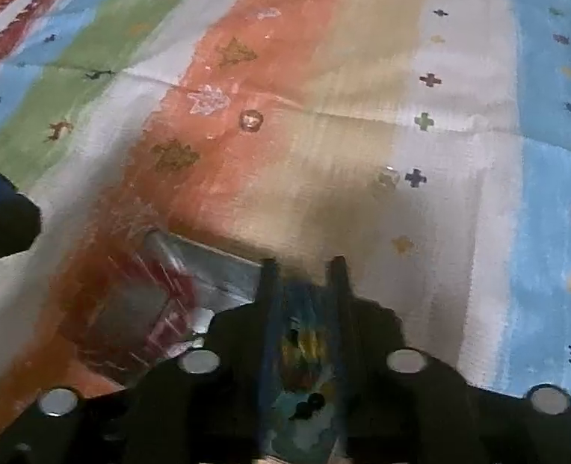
Q1. I want the one farther from the camera, the surface at column 81, row 7 or the surface at column 387, row 397.
[A] the surface at column 81, row 7
[B] the surface at column 387, row 397
A1. [A] the surface at column 81, row 7

Q2. Quick one: depth of the surface at column 440, row 236?
[A] 23.1 inches
[B] 12.0 inches
A2. [B] 12.0 inches

Q3. How far from the camera would you say the surface at column 323, row 266 is?
[A] 12.1 inches
[B] 19.6 inches
A3. [A] 12.1 inches

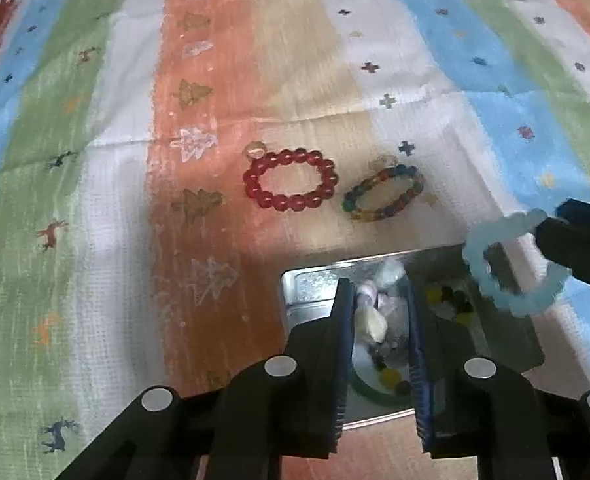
Q4. I want the one farther from the camera, the surface at column 62, row 313 or the surface at column 537, row 228.
[A] the surface at column 62, row 313
[B] the surface at column 537, row 228
A4. [A] the surface at column 62, row 313

Q5. Quick one: depth of the surface at column 404, row 73?
[A] 15.3 inches
[B] 8.9 inches
[C] 45.2 inches
[D] 26.3 inches
A5. [A] 15.3 inches

Q6. How far from the camera would you say the surface at column 484, row 33 is?
[A] 5.9 inches
[B] 3.4 inches
[C] 17.1 inches
[D] 10.0 inches
A6. [C] 17.1 inches

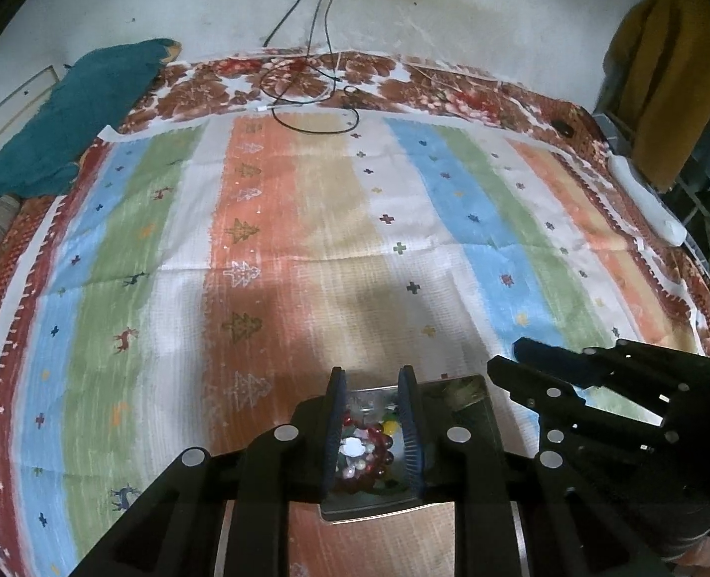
Q7. I want the one farther from the camera, the surface at column 252, row 96 or the surface at column 489, row 466.
[A] the surface at column 252, row 96
[B] the surface at column 489, row 466
A7. [A] the surface at column 252, row 96

Q8. Quick one: depth of the surface at column 583, row 287?
[A] 31.1 inches
[B] 15.4 inches
A8. [B] 15.4 inches

Q9. How far from the camera would you say the surface at column 492, row 320 is?
[A] 19.5 inches
[B] 12.9 inches
[C] 5.7 inches
[D] 8.6 inches
A9. [B] 12.9 inches

